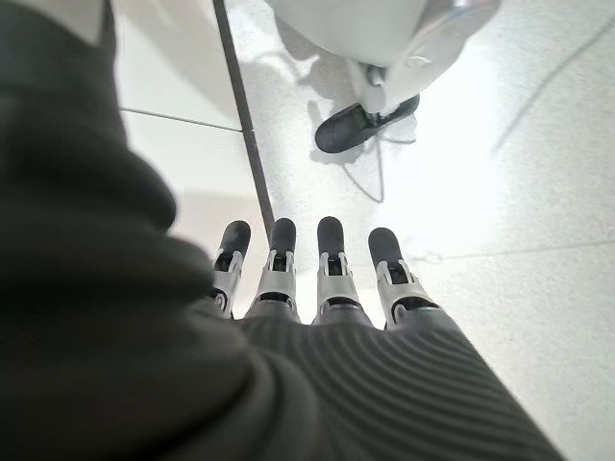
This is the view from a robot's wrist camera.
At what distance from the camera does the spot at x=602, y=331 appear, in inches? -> I'd say 16.2 inches.
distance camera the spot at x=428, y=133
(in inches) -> 18.0 inches.
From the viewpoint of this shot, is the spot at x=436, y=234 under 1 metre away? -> Yes.
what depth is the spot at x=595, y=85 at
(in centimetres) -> It's 36.9 centimetres away.
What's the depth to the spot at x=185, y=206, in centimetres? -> Roughly 34.1 centimetres from the viewpoint.
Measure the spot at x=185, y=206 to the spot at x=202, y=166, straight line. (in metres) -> ~0.071 metres
